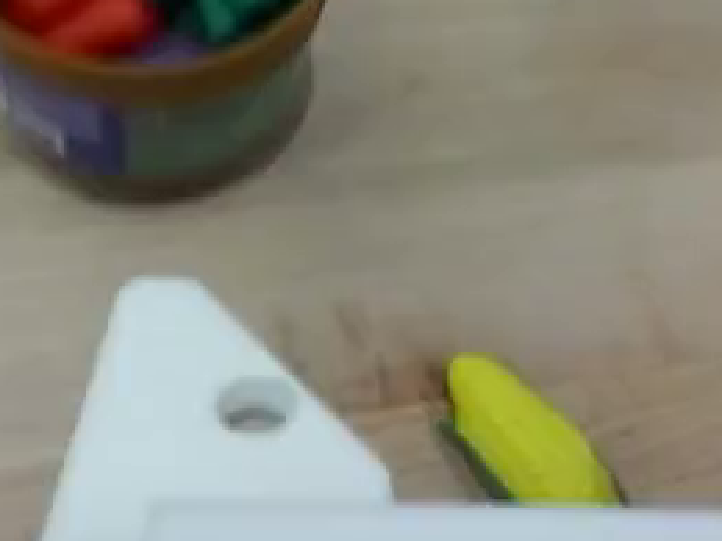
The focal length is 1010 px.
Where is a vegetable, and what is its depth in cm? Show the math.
Position in the image: (523, 434)
Opposite edges: (483, 482), (557, 408)
Apparent size = √((557 - 483)² + (482 - 408)²) = 105 px
True size ≈ 3.8 cm
Depth = focal length × true size / apparent size = 1010 × 3.8 / 105 = 36.6 cm
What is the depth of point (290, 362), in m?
0.387
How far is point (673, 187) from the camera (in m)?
0.460
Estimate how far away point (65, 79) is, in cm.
34.8
